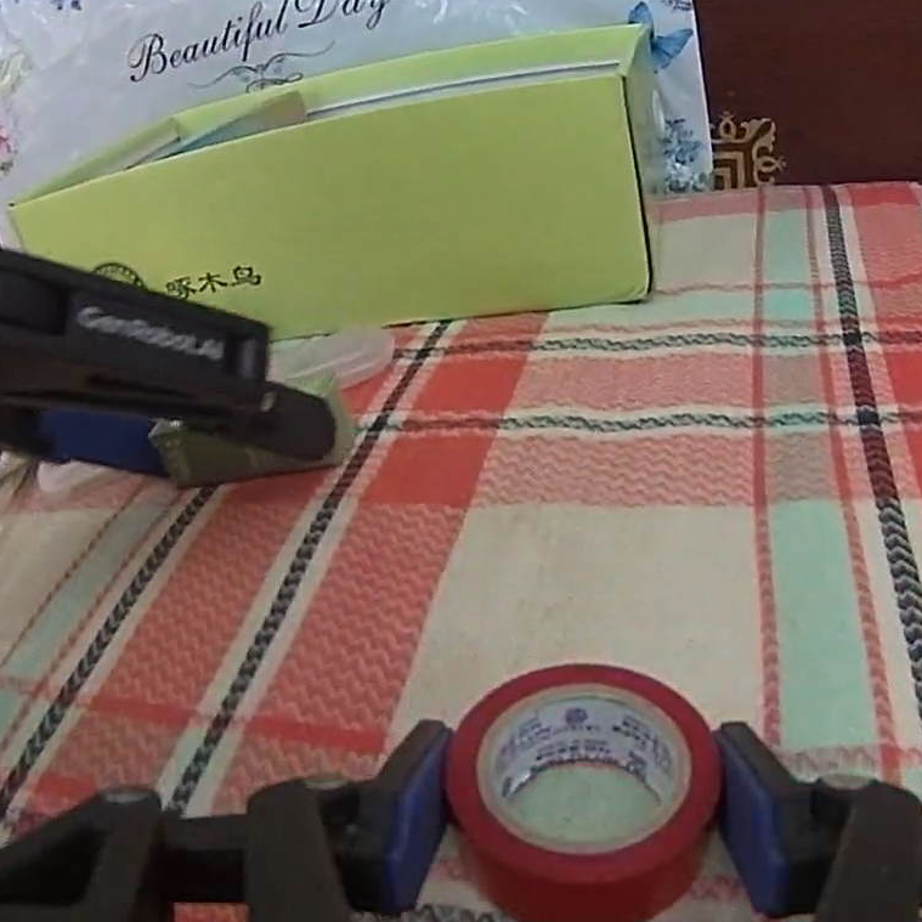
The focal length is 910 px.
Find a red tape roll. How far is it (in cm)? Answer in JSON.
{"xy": [578, 769], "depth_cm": 14.8}
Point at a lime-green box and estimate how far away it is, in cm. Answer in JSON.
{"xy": [485, 177], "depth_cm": 30.7}
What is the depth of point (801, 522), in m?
0.222
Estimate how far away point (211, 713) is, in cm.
19.4
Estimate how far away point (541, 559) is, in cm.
22.5
